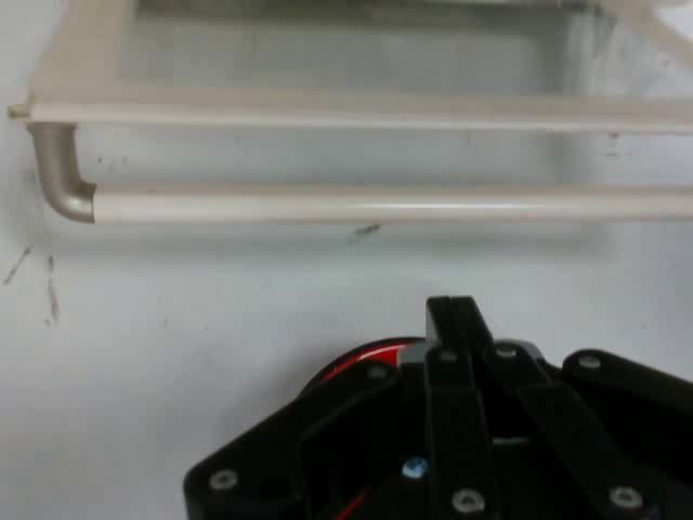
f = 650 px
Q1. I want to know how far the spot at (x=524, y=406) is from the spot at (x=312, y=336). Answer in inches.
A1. 11.8 inches.

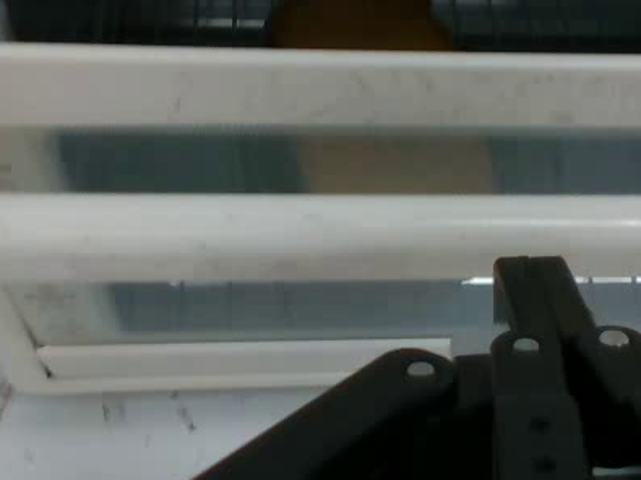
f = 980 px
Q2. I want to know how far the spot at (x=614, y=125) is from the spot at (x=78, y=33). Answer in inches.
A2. 11.4 inches.

